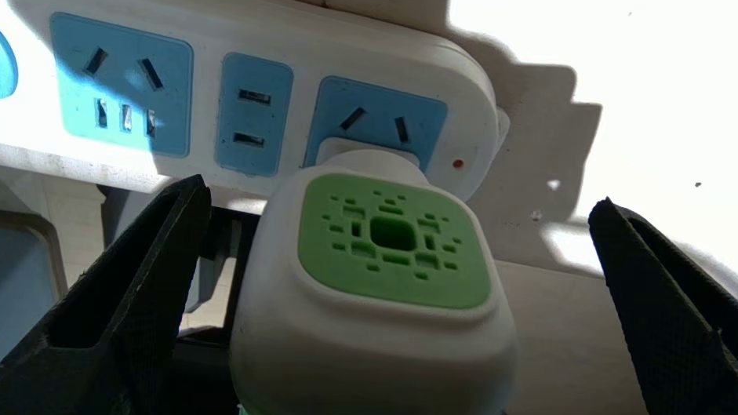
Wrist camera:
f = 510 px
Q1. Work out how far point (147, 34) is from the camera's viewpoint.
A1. Approximately 5.6 inches.

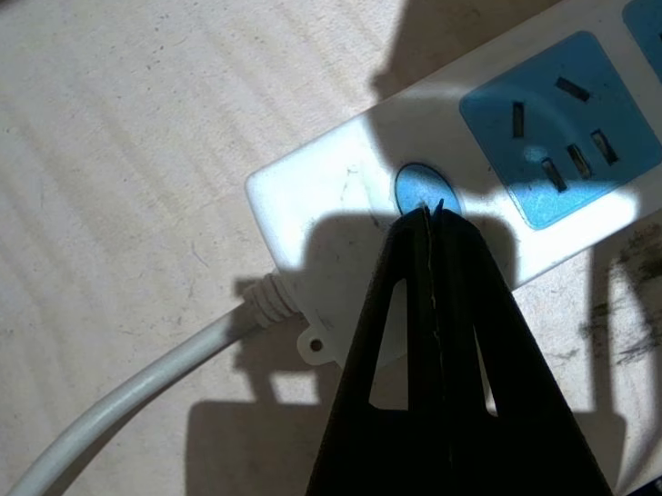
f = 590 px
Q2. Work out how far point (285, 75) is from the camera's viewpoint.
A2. Approximately 7.6 inches.

